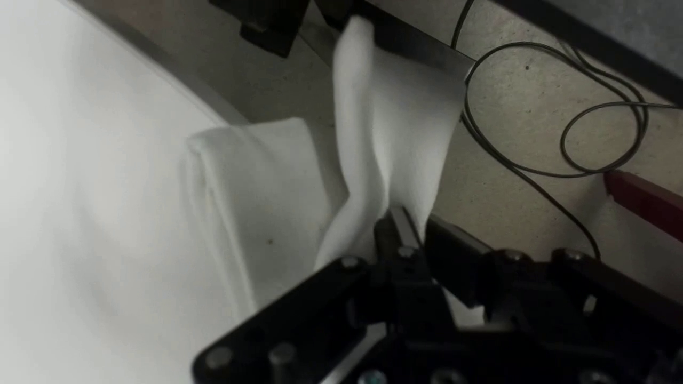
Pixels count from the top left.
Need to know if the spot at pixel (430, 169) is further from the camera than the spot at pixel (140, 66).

yes

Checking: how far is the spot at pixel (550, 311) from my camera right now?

Roughly 9.7 cm.

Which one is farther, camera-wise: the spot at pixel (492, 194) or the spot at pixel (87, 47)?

My answer is the spot at pixel (492, 194).

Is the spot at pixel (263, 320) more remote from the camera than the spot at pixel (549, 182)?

no

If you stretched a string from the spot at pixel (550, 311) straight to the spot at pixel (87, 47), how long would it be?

It's about 17.0 cm.

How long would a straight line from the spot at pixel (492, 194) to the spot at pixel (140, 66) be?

Best guess: 100.6 cm.

